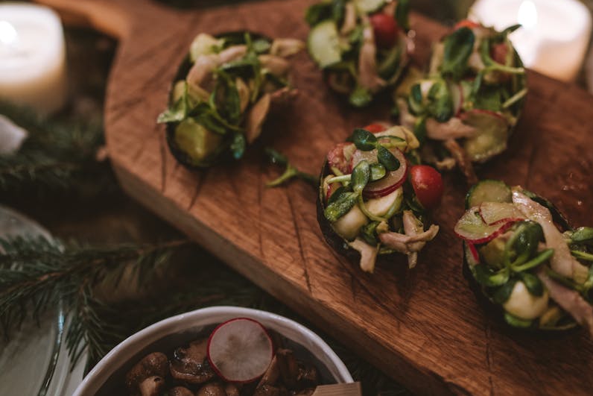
> Distance of the marinated mushroom at (191, 363) from the lens?
50.0 centimeters
> Is the white pillar candle at (540, 24) more in the foreground than point (232, 221)?
no
> What's the camera's distance to the stuffed avocado half at (531, 259)?
48.7 centimeters
> Depth-wise, which is further back, the radish slice in bowl at (240, 350) or point (61, 196)?
point (61, 196)
